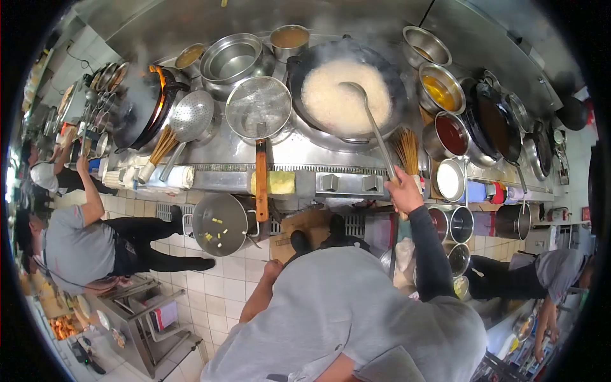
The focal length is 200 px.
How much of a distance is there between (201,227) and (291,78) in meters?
0.852

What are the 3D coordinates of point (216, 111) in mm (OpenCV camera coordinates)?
(-440, -391, 839)

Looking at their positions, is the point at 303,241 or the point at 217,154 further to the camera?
the point at 303,241

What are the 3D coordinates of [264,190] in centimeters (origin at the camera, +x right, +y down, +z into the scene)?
(-13.4, -0.1, 62.9)

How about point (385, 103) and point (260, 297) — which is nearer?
point (260, 297)

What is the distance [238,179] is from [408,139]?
704mm

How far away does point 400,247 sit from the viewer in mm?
664

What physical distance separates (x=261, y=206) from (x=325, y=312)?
0.409 meters

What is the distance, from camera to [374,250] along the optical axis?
120.2cm

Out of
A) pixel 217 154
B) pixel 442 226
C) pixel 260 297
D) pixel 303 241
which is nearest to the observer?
pixel 260 297

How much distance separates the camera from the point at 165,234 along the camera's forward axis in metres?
1.370

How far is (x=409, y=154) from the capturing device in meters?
0.689

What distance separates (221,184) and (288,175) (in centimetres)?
27.7

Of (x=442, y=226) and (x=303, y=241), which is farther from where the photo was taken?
(x=303, y=241)

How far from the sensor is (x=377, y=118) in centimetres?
64.1

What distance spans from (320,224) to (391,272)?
0.769 m

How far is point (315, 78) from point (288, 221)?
1046 millimetres

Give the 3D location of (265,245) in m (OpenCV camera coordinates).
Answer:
(-0.308, 0.411, 1.425)

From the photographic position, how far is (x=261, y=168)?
67.2 centimetres

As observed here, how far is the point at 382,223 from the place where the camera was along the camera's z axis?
3.998ft

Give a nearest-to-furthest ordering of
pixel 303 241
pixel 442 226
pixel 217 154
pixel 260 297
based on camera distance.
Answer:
pixel 260 297, pixel 442 226, pixel 217 154, pixel 303 241

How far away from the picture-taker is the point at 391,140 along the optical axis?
2.536 ft

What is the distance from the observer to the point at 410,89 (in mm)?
790
